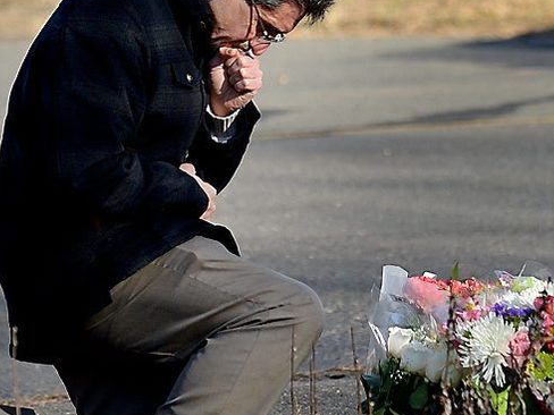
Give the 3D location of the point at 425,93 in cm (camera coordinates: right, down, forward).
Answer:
(93, -72, 2121)

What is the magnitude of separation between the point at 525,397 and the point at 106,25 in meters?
1.18

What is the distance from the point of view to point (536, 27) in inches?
1071

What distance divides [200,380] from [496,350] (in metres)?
0.79

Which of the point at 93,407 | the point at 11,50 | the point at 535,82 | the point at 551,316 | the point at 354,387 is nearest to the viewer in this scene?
the point at 551,316

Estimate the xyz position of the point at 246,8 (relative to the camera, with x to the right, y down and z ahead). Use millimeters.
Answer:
(-63, -421, 7171)

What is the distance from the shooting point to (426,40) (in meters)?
26.8

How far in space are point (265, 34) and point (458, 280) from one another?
2.21ft

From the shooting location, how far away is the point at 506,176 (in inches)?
630

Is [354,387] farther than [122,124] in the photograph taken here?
Yes

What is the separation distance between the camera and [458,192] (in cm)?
1543

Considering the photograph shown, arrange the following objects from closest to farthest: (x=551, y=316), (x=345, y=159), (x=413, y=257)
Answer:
(x=551, y=316), (x=413, y=257), (x=345, y=159)

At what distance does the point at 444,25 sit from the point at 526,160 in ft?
37.4

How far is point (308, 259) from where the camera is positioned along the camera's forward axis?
1330 centimetres

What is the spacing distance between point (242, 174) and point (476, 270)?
4.68 metres

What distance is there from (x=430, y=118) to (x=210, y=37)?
12.2 meters

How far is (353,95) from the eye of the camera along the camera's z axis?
21324 mm

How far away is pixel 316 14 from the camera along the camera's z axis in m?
7.35

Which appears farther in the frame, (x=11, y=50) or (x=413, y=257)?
(x=11, y=50)

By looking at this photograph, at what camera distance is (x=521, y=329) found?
6691 millimetres

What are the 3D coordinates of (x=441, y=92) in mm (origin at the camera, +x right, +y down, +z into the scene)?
(1028, -723, 21227)

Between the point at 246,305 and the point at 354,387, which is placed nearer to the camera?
the point at 246,305

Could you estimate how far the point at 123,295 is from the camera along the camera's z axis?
717 cm
